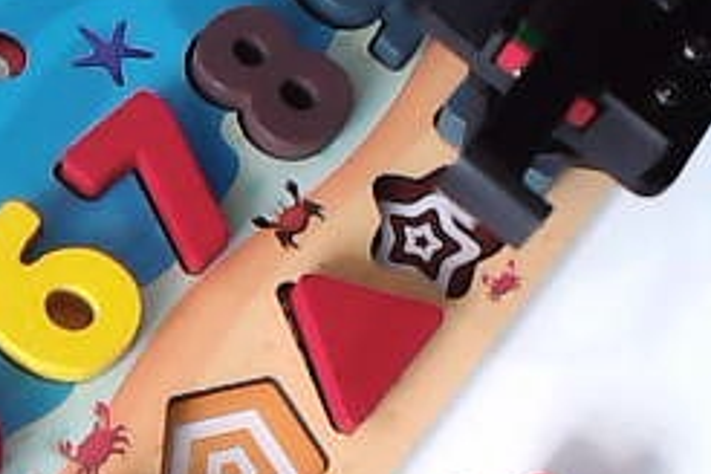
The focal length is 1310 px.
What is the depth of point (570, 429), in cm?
32.2
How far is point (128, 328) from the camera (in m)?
0.295
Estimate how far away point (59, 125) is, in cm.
31.2
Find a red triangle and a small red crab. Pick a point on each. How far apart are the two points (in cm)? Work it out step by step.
Red triangle: at (362, 336), depth ≈ 31.2 cm
Small red crab: at (108, 443), depth ≈ 29.1 cm
Offset in the image plane ≈ 5.9 cm
Depth offset = 31.2 - 29.1 = 2.1 cm
Distance = √(offset in the image plane² + depth offset²) = √(5.9² + 2.1²) = 6.3 cm
